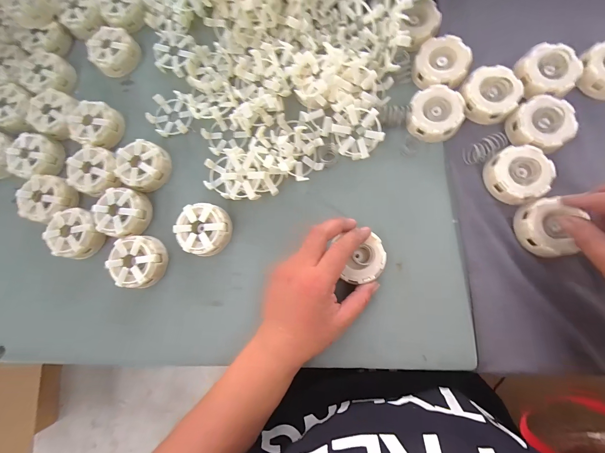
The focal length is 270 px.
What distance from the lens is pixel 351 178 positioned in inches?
13.29

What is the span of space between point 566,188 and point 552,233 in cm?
6.8

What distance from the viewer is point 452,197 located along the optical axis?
1.037 feet

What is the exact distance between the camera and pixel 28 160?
34.8cm

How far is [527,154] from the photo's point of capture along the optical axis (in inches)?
11.60

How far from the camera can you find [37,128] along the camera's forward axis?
35.0 cm

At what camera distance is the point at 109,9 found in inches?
14.08

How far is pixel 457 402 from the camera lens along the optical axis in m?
0.273

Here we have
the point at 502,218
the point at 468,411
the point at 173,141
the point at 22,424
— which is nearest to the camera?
the point at 468,411

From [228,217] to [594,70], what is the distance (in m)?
0.447

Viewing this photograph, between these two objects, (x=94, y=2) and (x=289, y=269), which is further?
(x=94, y=2)

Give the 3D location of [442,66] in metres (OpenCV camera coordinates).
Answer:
(0.167, -0.191, 0.324)

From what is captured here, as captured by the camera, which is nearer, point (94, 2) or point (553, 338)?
point (553, 338)

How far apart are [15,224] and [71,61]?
0.273 metres

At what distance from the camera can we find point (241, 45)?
1.149 feet

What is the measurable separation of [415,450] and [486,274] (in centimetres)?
18.6

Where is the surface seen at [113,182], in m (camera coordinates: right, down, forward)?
(-0.242, -0.056, 0.349)

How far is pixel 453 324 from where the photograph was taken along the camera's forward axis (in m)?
0.302

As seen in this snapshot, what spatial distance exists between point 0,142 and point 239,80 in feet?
1.022

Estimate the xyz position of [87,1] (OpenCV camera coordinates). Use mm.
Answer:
(-288, -302, 365)

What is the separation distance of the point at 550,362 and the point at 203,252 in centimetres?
38.6

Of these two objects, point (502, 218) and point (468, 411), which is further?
point (502, 218)

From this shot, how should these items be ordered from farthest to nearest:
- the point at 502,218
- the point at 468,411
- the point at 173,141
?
the point at 173,141 > the point at 502,218 > the point at 468,411
